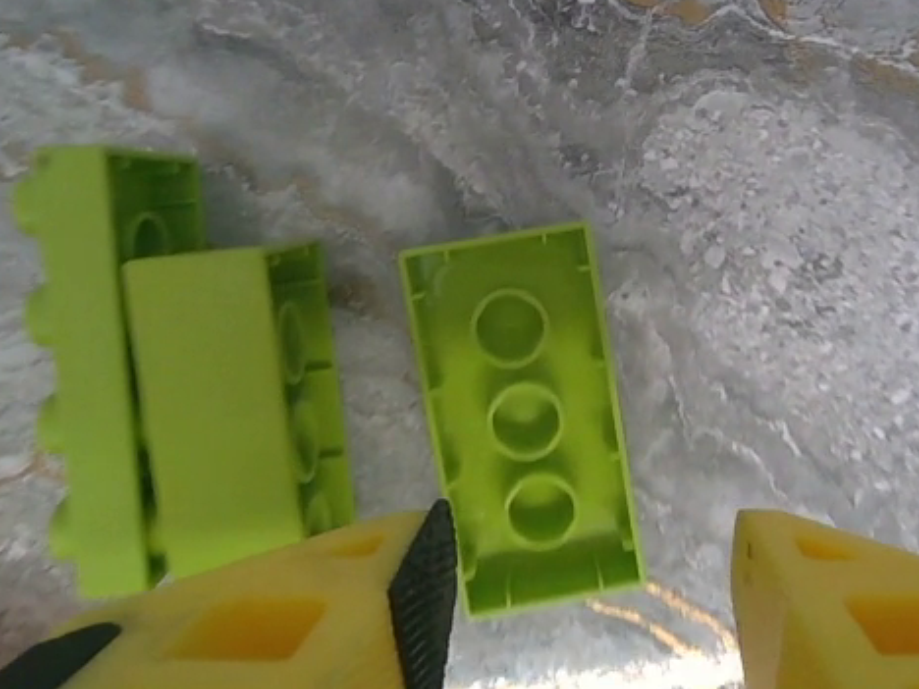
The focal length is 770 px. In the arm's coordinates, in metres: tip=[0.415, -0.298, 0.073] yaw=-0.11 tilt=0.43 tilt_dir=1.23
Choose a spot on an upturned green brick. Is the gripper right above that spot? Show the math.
Upturned green brick: at (517, 419)
Spot straight below the gripper: (564, 461)
Error right in the picture ≈ -0.009 m
Error up in the picture ≈ 0.007 m
Picture right, in the arm's axes = (cos(yaw), sin(yaw)) = (cos(-0.11), sin(-0.11)) = (0.994, -0.110)
Picture up, in the arm's axes = (-sin(yaw), cos(yaw)) = (0.110, 0.994)
Move = error right × picture right + error up × picture up = -0.009 × (0.994, -0.110) + 0.007 × (0.110, 0.994) = (-0.008, 0.008) m
New position = tip + move = (0.415, -0.298) + (-0.008, 0.008) = (0.407, -0.290) m
Distance to move = √((-0.008)² + 0.008²) = 0.011 m
Lined up (within 0.02 m)? 0.011 < 0.02, so yes
